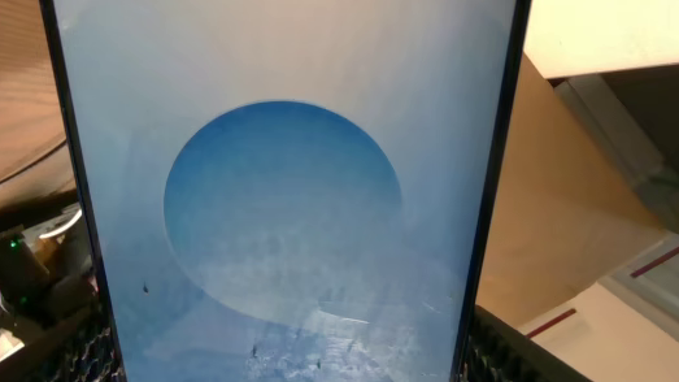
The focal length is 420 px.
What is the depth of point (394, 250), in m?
0.08
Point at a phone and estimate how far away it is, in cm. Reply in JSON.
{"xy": [286, 73], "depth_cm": 6.7}
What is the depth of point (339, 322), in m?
0.08
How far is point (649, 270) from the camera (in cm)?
260.6
